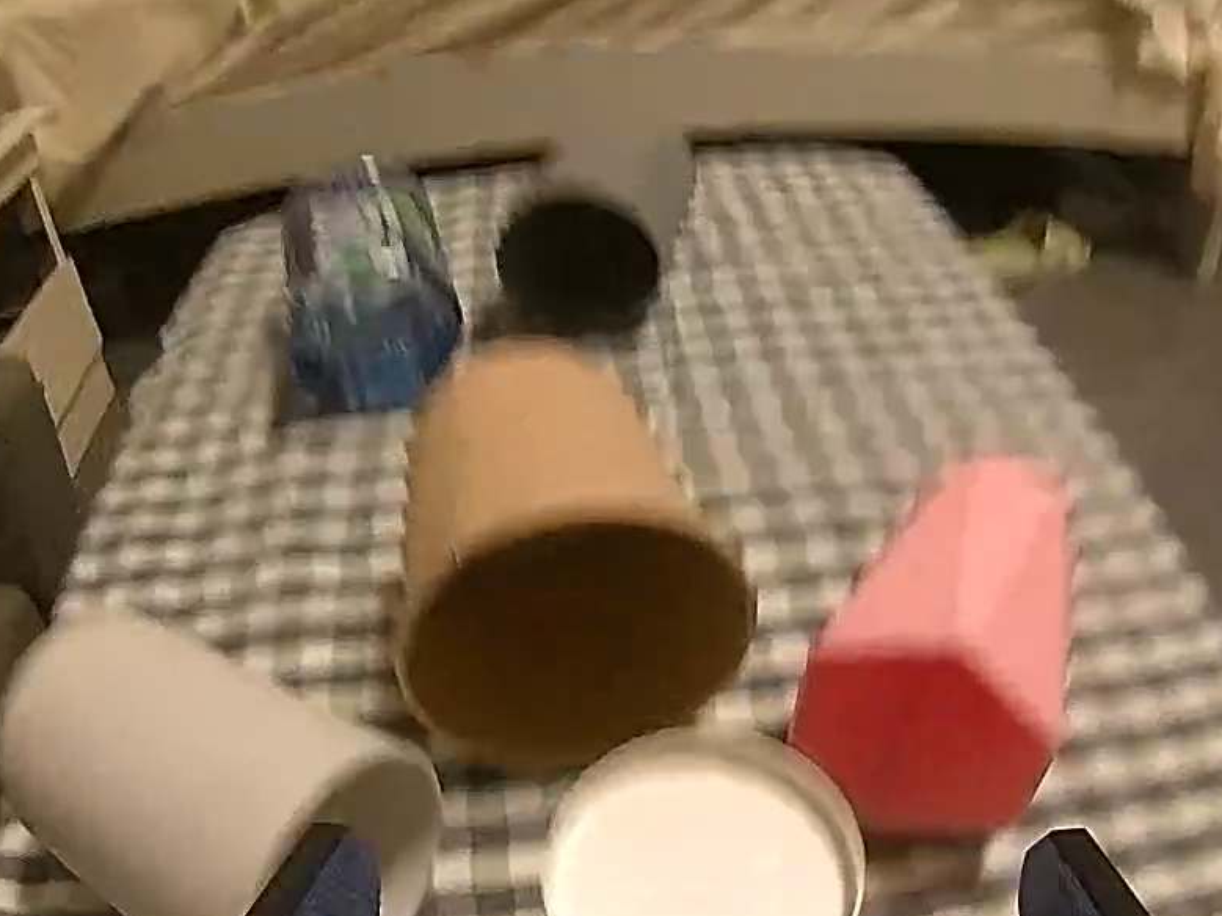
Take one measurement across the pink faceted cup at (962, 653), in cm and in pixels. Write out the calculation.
Actual span ≈ 5.8 cm
Endpoints: (852, 593), (1067, 711)
Span in pixels = √((1067 − 852)² + (711 − 593)²) = 245 px
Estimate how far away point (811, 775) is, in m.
0.17
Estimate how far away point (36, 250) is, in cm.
103.7
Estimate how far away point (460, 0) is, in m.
1.05
